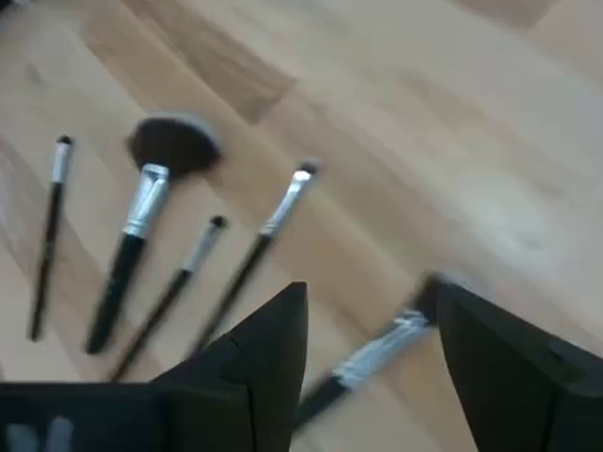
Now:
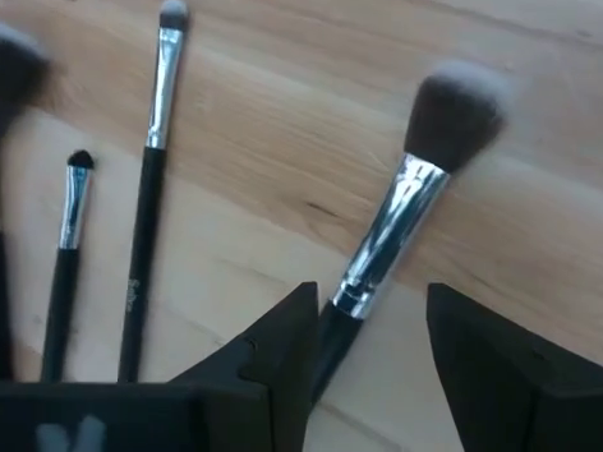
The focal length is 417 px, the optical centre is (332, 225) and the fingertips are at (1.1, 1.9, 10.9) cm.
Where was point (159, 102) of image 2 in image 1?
[279, 209]
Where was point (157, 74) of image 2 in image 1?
[286, 193]
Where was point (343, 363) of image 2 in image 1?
[324, 411]
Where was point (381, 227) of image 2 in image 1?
[380, 341]
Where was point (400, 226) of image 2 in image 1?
[393, 346]
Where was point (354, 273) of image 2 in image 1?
[353, 360]
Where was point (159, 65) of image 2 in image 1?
[288, 189]
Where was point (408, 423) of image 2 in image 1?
out of view
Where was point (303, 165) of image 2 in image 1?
[349, 285]
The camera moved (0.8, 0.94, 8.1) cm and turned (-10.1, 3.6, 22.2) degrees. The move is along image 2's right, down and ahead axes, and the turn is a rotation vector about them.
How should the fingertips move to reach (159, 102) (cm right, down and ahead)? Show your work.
In image 1: (279, 209)
Lens distortion: small
With the camera's turn undone = (279, 209) rotated by (10.1, -3.6, -22.2) degrees = (235, 163)
Disparity in x = 235 - 159 = 76 px
Pixels from centre = 235 - 332 = -97 px
Depth = (focal length * move right - pixels from centre * move ahead) / disparity = (417 * 0.8 - (-97) * 8.1) / 76 = (333.6 - (-785.7)) / 76 = 1119.3 / 76 = 14.7 cm
Right of the camera = (x - centre x) * depth / focal length = (159 - 332) * 14.7 / 417 = -6.1 cm
Down from the camera = (y - centre y) * depth / focal length = (102 - 225) * 14.7 / 417 = -4.3 cm
From the fingertips = (right, down, depth) - fingertips = (-6.1, -4.3, 14.7) - (1.1, 1.9, 10.9) = (-7.2, -6.2, 3.8) cm
Would the fingertips close on that exact spot? no
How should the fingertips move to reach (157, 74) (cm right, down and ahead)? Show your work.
In image 1: (286, 193)
Lens distortion: small
With the camera's turn undone = (286, 193) rotated by (10.1, -3.6, -22.2) degrees = (235, 144)
Disparity in x = 235 - 157 = 78 px
Pixels from centre = 235 - 332 = -97 px
Depth = (focal length * move right - pixels from centre * move ahead) / disparity = (417 * 0.8 - (-97) * 8.1) / 78 = (333.6 - (-785.7)) / 78 = 1119.3 / 78 = 14.3 cm
Right of the camera = (x - centre x) * depth / focal length = (157 - 332) * 14.3 / 417 = -6.0 cm
Down from the camera = (y - centre y) * depth / focal length = (74 - 225) * 14.3 / 417 = -5.2 cm
From the fingertips = (right, down, depth) - fingertips = (-6.0, -5.2, 14.3) - (1.1, 1.9, 10.9) = (-7.1, -7.1, 3.4) cm
Would the fingertips close on that exact spot? no
